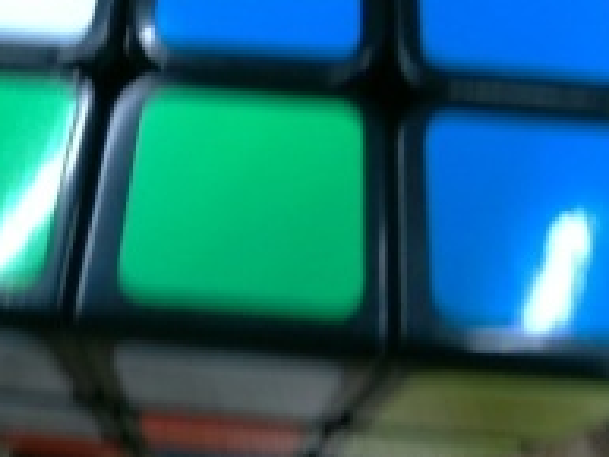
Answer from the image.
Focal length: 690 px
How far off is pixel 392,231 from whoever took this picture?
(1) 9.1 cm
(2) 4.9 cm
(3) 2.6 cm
2
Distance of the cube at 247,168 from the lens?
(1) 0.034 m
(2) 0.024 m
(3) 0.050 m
3
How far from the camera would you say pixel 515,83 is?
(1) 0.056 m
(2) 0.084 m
1
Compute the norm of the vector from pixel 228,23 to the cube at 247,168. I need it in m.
0.013 m
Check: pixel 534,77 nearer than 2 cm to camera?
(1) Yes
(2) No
2
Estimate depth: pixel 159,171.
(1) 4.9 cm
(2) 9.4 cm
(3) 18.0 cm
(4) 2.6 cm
1
